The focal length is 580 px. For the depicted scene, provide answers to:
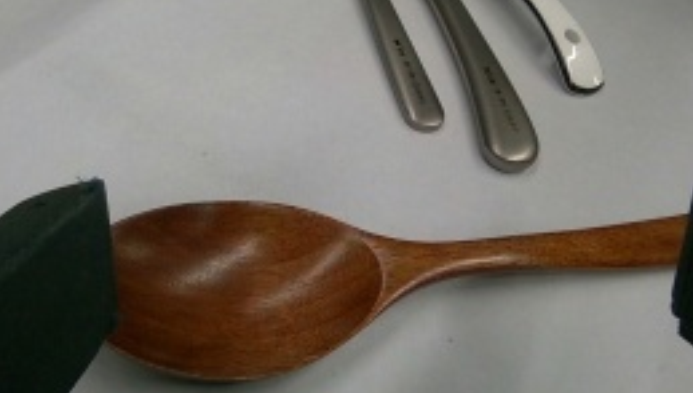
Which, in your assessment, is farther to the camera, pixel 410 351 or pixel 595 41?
pixel 595 41

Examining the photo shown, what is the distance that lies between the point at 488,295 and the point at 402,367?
3.1cm

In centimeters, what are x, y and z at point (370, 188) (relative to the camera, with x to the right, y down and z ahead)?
(0.7, -0.2, 16.3)

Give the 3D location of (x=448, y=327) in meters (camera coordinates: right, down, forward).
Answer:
(0.025, 0.032, 0.143)

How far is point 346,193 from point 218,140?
0.04 metres

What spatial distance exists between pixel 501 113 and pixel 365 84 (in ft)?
0.15

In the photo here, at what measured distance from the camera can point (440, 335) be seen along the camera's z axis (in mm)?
141

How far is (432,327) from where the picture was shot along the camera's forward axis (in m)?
0.14

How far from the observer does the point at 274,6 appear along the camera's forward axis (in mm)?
205

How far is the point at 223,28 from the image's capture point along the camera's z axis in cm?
19.3

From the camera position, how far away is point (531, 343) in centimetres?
14.4

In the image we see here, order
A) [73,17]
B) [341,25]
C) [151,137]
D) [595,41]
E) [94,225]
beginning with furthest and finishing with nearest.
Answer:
[595,41]
[341,25]
[73,17]
[151,137]
[94,225]

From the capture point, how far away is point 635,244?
15.9 centimetres

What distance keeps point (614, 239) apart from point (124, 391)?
0.13 metres

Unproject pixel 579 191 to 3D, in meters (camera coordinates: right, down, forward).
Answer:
(0.071, -0.002, 0.177)

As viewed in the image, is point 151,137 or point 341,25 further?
point 341,25

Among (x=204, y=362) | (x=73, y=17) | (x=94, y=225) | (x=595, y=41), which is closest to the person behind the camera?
(x=94, y=225)

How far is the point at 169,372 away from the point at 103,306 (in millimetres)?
50

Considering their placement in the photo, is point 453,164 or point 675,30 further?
point 675,30

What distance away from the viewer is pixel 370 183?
0.541 ft

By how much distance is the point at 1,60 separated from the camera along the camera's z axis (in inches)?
6.63

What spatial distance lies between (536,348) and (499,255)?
0.02 m

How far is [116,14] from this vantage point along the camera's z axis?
188mm
